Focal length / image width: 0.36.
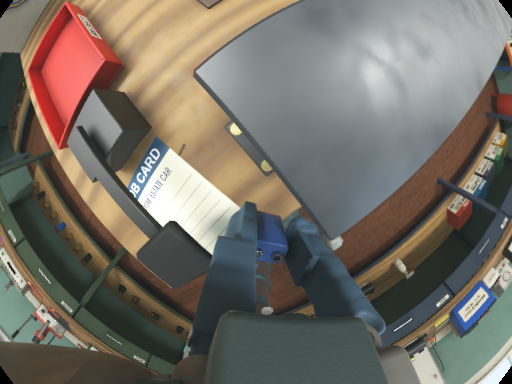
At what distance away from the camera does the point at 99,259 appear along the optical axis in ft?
3.534

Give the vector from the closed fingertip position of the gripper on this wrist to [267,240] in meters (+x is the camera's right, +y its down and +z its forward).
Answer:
(0.011, 0.009, -0.027)

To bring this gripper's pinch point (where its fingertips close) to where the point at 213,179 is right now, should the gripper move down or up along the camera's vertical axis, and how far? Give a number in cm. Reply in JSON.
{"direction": "up", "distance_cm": 3.6}

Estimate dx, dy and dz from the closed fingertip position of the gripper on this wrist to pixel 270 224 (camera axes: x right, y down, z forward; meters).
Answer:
(0.014, 0.002, -0.005)

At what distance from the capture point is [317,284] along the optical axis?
3.80 inches

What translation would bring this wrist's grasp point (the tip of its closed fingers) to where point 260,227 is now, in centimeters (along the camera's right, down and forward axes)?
(0.6, 0.3, -1.3)

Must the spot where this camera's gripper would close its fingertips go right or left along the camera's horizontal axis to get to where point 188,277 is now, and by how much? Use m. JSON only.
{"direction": "left", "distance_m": 0.052}

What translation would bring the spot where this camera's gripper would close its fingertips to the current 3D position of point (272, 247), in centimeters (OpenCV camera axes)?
(1.4, 1.4, -2.7)

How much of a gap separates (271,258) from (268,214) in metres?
0.046

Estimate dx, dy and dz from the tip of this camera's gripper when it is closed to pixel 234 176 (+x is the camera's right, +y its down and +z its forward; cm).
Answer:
(-1.9, -3.9, 3.6)

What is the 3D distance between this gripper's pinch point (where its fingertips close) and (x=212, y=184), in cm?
6.5

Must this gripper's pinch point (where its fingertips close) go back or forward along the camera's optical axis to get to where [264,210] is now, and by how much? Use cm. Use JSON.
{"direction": "forward", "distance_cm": 4.9}

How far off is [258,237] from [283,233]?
0.023 meters

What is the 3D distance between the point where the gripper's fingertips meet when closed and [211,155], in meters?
0.077

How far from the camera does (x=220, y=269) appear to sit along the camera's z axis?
0.070 m

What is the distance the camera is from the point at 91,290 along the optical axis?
776 mm

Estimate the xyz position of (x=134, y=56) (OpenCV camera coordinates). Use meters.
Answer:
(-0.132, -0.148, 0.134)

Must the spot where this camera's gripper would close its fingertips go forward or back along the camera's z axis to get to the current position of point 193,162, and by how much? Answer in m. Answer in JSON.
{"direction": "forward", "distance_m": 0.030}

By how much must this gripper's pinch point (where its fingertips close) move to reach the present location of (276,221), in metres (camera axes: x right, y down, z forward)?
(0.020, 0.001, 0.002)

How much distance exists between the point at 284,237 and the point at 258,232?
0.020 m
